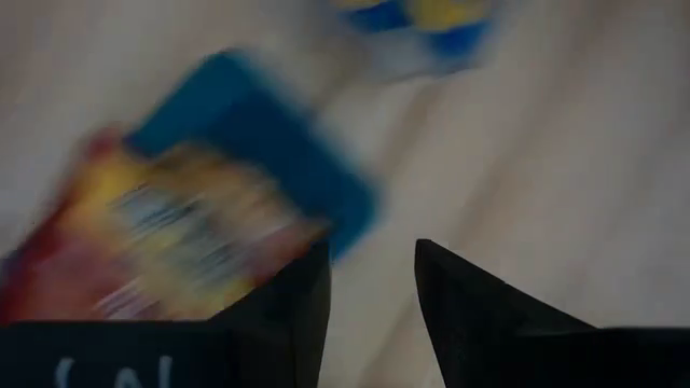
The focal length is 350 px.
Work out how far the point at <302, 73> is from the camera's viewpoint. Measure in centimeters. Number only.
23.9
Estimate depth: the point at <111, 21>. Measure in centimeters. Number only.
21.9
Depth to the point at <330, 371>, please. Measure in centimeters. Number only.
27.6
